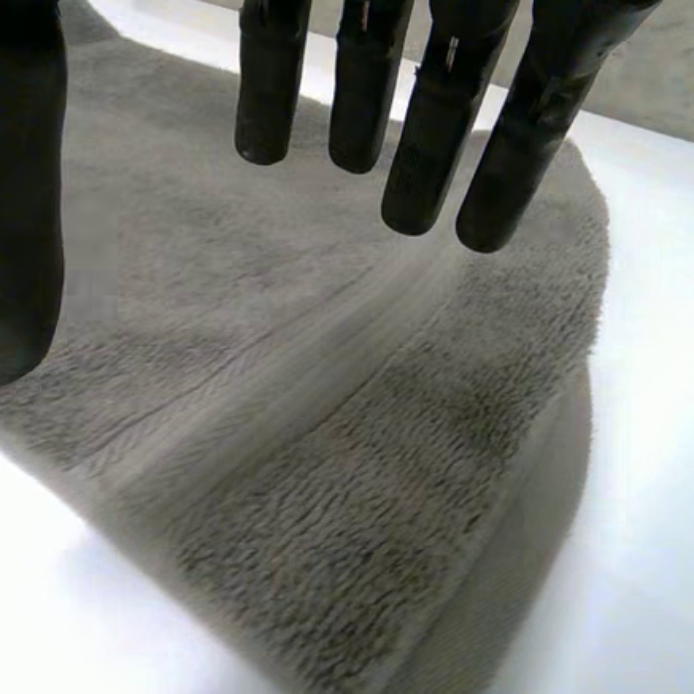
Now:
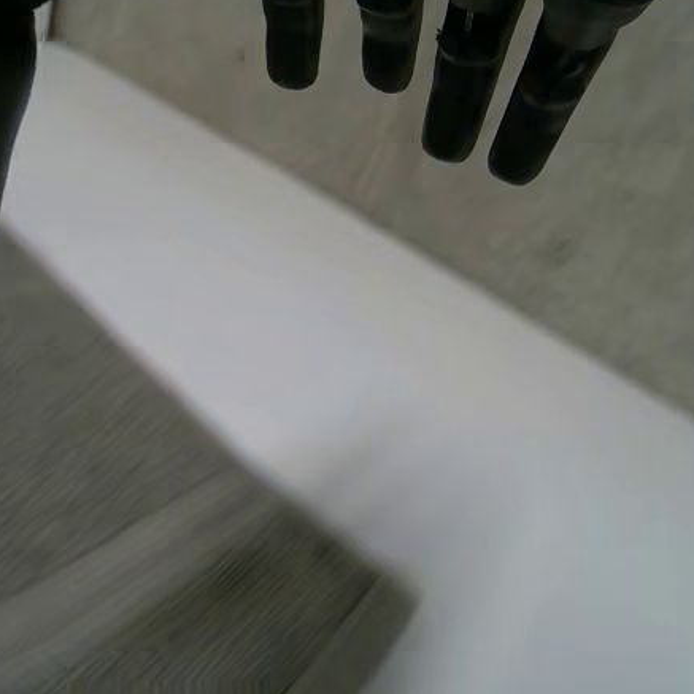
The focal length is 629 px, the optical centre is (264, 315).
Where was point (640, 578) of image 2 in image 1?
out of view
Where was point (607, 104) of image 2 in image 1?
out of view
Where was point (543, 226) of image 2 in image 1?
out of view
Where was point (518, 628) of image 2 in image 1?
out of view
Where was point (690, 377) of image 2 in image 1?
out of view
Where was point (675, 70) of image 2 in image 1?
out of view
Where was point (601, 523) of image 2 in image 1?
out of view
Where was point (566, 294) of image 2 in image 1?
out of view
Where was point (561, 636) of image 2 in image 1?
out of view
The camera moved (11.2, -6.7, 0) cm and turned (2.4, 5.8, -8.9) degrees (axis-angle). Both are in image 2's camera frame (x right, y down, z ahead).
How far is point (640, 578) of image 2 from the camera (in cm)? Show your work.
In image 1: out of view, so can't triangulate
Depth by eye ~ 35.7 cm
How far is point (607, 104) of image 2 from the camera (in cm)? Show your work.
In image 1: out of view, so can't triangulate
Depth by eye ~ 51.3 cm
